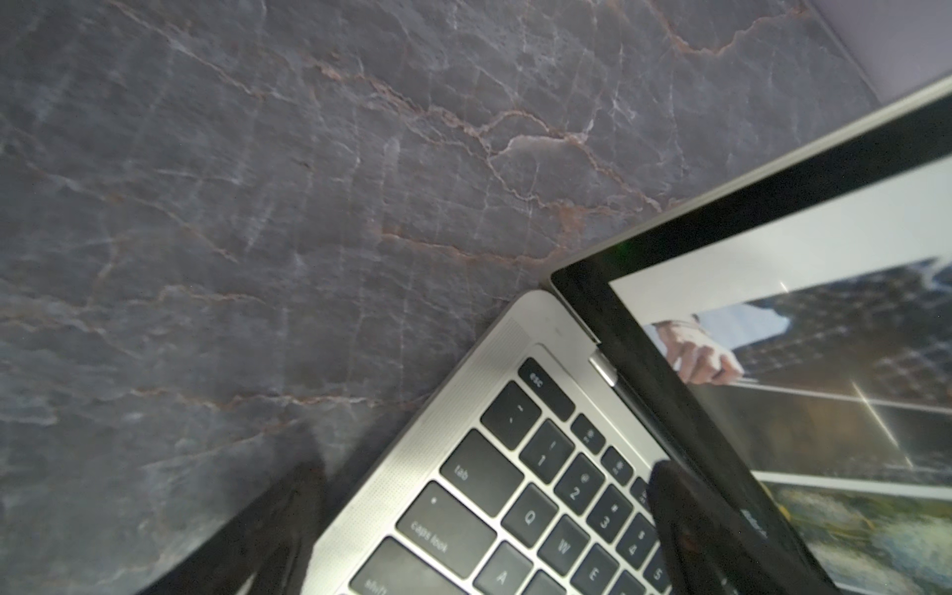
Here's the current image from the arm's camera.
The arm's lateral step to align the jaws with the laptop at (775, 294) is 2.5 inches to the right.
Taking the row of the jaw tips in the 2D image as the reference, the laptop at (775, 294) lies above it.
